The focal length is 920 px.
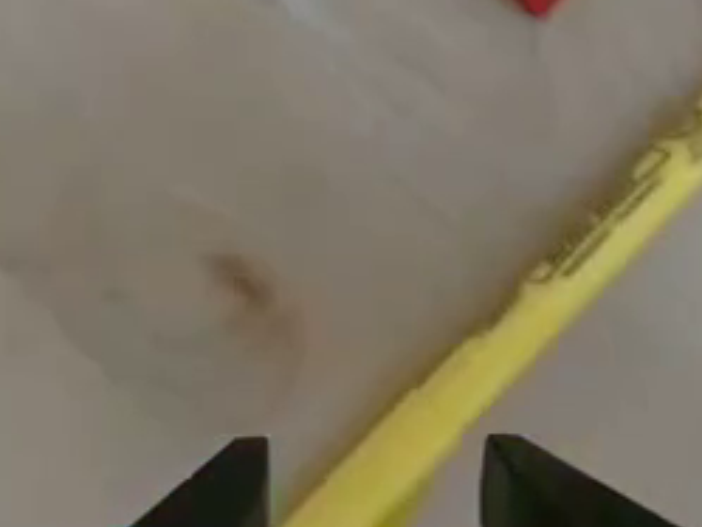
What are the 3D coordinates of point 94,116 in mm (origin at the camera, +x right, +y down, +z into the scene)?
(-40, -23, 140)

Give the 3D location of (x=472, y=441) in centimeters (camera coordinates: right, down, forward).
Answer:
(2.1, 3.1, 16.1)

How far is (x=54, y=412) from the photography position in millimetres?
148

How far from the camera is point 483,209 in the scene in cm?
15.3

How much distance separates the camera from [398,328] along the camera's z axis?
155 mm

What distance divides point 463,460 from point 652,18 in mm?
80

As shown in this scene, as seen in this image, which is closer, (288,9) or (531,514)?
(531,514)

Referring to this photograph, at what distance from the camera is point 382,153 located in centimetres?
14.8

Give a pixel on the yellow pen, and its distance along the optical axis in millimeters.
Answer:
(525, 345), 154 millimeters

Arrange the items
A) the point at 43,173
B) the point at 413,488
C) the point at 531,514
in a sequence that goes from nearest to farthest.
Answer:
the point at 531,514 < the point at 43,173 < the point at 413,488

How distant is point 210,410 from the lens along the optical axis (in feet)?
0.500

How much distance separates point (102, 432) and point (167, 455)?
1.2cm

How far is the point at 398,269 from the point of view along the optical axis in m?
0.153

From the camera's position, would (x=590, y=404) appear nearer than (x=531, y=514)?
No

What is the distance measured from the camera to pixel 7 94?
13.7 cm

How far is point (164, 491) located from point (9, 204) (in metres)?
0.055

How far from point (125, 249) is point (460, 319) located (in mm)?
57

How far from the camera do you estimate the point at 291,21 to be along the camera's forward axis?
5.59 inches
